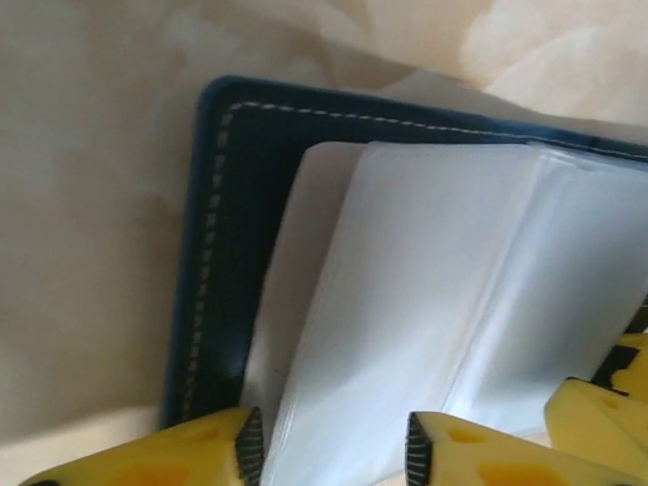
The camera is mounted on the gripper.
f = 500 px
Which is closer to the camera if you compare the raised pocket leaf located at x=440, y=288 and the navy cover located at x=217, y=263?
The navy cover
With pixel x=198, y=38 as zero, what's the depth of pixel x=488, y=152, in m?
0.022m
Need depth of pixel x=60, y=333 from the camera. (in m)
0.082m
From where this photo was taken, how far away is pixel x=562, y=393, in m?
0.138m
